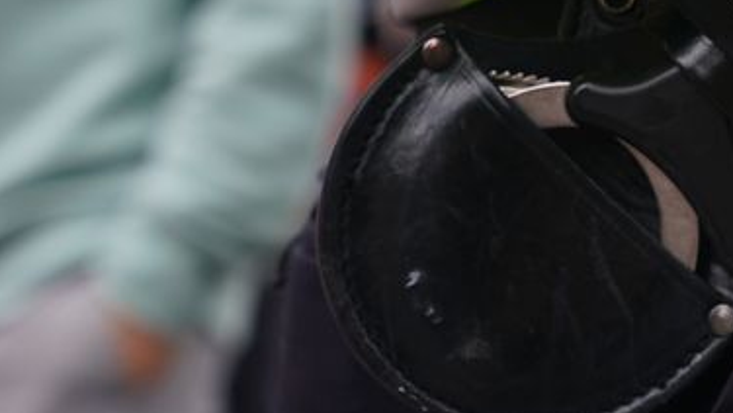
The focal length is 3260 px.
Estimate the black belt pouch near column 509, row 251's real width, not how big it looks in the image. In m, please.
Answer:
Roughly 0.092 meters.
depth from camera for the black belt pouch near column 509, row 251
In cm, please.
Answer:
Roughly 69.9 centimeters.
